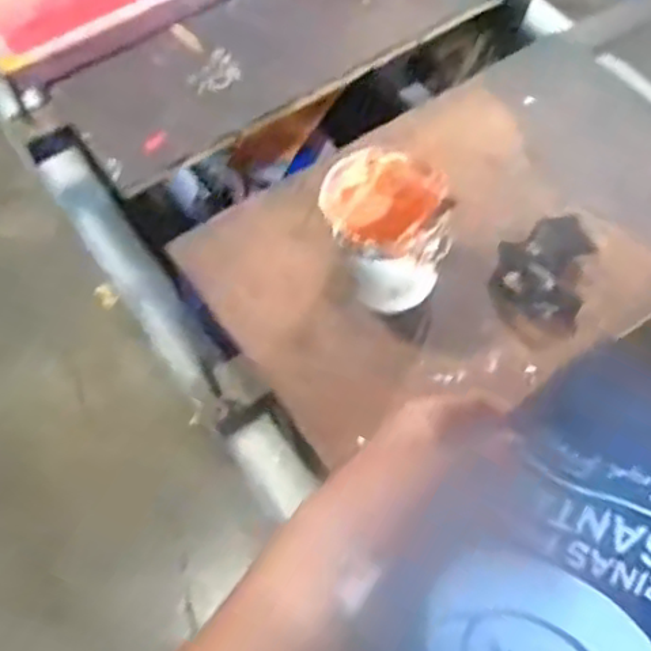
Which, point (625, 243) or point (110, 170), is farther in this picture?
point (110, 170)

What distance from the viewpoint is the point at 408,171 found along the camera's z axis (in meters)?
0.828

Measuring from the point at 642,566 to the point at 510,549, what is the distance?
0.074 metres

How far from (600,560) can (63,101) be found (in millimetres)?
1011

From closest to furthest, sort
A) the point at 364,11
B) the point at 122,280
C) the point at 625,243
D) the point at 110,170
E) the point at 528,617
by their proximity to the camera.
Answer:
1. the point at 528,617
2. the point at 625,243
3. the point at 110,170
4. the point at 364,11
5. the point at 122,280

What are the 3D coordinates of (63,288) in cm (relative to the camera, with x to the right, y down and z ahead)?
(-69.6, -9.5, 212.0)

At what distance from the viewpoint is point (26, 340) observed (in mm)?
2166

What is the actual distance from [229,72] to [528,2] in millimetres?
1445

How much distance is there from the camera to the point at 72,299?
2.132 metres

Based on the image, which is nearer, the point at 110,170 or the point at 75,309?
the point at 110,170

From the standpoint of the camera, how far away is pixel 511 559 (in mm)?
420

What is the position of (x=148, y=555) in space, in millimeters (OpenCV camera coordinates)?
(-531, 693, 2346)

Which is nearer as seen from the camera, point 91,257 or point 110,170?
point 110,170

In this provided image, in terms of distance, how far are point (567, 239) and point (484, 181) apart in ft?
0.590

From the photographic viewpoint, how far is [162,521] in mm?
2372

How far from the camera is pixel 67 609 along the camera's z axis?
2.363 meters

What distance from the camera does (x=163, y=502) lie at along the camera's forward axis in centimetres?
236.5

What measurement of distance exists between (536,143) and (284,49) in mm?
482

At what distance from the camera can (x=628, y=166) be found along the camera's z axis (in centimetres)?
90.6

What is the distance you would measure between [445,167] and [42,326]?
4.903 feet

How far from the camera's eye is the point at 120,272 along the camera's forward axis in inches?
83.02

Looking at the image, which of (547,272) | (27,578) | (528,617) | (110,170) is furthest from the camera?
(27,578)

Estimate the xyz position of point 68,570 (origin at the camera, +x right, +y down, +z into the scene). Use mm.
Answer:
(-771, 737, 2352)
